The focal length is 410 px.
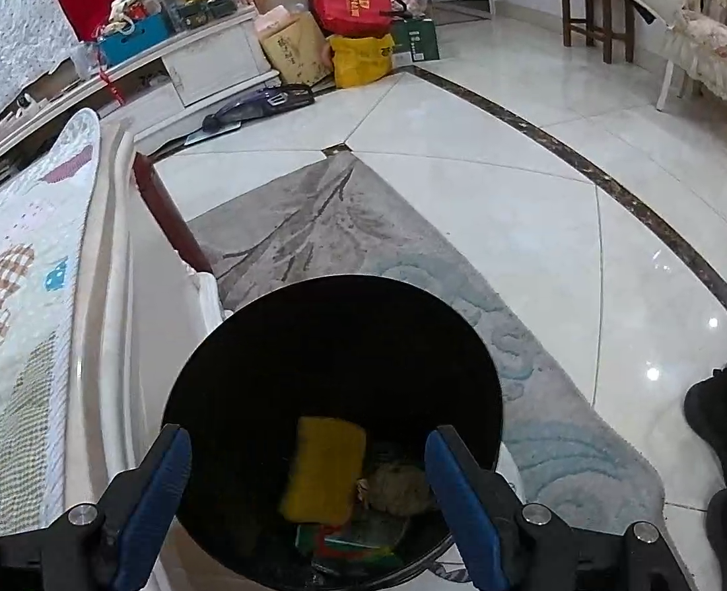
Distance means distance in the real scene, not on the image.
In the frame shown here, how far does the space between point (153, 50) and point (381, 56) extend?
965 mm

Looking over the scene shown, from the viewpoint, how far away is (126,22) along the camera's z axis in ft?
3.82

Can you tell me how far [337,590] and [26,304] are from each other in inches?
10.34

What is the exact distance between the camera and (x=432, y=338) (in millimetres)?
273

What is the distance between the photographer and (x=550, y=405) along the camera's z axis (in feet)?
1.99

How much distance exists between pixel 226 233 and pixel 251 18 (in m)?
1.05

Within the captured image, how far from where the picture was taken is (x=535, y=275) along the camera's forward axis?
0.80 metres

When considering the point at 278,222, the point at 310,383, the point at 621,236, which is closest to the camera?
the point at 310,383

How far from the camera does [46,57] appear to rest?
126.3 cm

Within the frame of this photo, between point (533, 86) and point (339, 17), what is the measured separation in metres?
0.84

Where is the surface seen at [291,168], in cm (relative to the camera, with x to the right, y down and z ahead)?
(-21.8, -40.4, 123.5)

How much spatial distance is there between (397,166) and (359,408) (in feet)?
3.02

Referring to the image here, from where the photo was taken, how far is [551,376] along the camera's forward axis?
64.3 centimetres

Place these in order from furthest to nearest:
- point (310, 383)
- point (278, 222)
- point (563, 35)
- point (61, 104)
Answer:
point (563, 35) > point (61, 104) > point (278, 222) > point (310, 383)

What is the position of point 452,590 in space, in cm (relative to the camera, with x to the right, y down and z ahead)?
(10.2, 28.7, 32.3)

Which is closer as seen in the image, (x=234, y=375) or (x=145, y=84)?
(x=234, y=375)

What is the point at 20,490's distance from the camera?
115mm

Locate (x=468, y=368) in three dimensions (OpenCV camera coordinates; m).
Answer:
(0.067, 0.045, 0.250)

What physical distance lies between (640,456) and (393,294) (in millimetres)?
560

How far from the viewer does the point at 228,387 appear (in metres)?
0.28

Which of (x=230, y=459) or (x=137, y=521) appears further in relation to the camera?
(x=230, y=459)

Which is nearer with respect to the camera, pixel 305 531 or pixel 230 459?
pixel 230 459

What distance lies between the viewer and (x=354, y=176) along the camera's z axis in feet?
3.73
